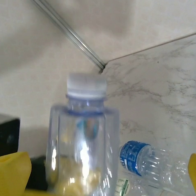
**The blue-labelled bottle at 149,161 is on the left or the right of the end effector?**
right

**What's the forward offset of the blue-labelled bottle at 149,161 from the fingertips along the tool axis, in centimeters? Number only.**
15.7

